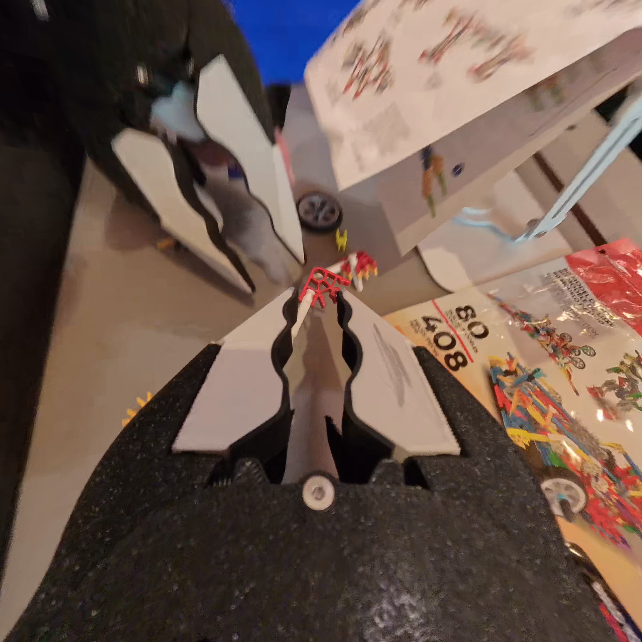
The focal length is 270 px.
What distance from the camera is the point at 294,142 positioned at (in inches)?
11.85

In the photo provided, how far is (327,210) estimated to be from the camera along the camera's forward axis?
257 millimetres

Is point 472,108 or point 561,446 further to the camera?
point 561,446

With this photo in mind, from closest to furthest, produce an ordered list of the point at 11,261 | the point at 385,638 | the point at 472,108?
the point at 385,638, the point at 472,108, the point at 11,261

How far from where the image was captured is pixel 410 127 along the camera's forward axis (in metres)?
0.122

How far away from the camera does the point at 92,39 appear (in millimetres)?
120

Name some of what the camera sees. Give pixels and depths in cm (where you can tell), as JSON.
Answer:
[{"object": "red connector", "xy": [321, 285]}, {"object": "small yellow clip", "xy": [341, 239], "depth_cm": 24.5}, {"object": "white rod", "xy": [301, 314]}, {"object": "wheel", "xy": [319, 210], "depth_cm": 25.7}, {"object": "red-yellow assembly", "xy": [357, 271], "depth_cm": 21.0}, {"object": "toy bag", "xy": [521, 364], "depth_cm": 21.6}]

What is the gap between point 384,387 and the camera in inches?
3.11

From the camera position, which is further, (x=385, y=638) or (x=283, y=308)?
(x=283, y=308)

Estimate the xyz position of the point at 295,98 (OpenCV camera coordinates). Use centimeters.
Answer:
(-3.2, -27.6, 33.4)

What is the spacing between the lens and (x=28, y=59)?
20.4cm

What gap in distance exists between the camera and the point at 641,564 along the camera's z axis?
0.161 m

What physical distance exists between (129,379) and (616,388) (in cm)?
36.3

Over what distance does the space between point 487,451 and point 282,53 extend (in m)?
0.432

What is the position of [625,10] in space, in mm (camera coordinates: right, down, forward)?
(106, -108, 94)

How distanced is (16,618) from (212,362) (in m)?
0.175

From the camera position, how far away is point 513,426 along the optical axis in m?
0.189

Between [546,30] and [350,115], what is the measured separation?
0.081m
